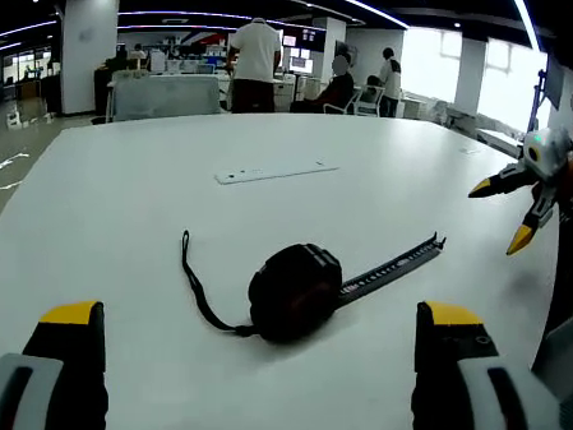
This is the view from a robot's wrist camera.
<question>What distance is there between the point at <186, 389> and the case located at <296, 291>?</question>
<answer>About 12.1 cm.</answer>
<question>What distance is there between the point at <320, 354> and the point at <447, 314>?</question>
<answer>About 15.0 cm.</answer>
<question>What distance is there between the point at <349, 230> and the point at <165, 258>?</question>
<answer>About 26.0 cm.</answer>
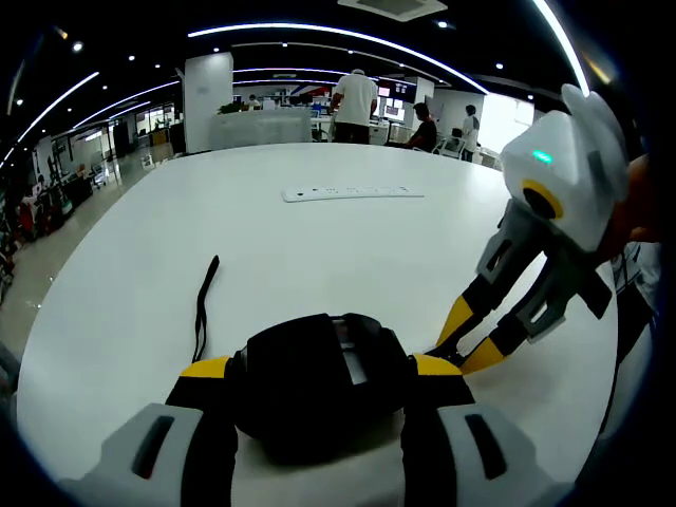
<question>What distance is there between the point at <238, 172> and the black tape measure case located at <318, 392>?</question>
<answer>About 54.3 cm.</answer>
<question>What distance is there between the point at <353, 141> and the point at <188, 150>?</question>
<answer>About 433.8 cm.</answer>
<question>What distance is there between the point at <466, 96> and the point at <153, 179>?</question>
<answer>About 724.9 cm.</answer>
